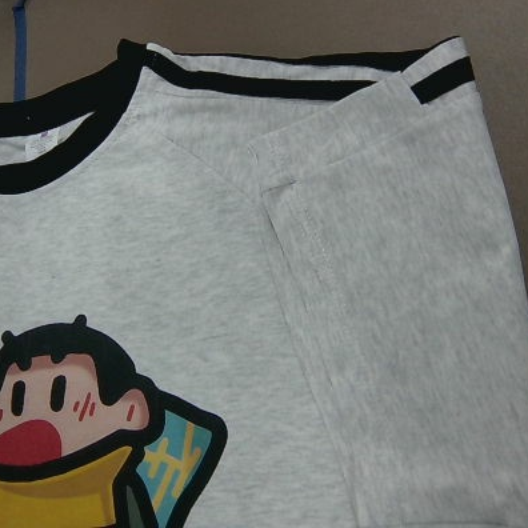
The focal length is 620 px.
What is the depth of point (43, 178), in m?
0.401
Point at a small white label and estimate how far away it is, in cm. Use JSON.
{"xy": [38, 144], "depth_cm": 41.2}
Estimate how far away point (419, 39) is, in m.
0.336
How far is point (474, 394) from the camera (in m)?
0.270
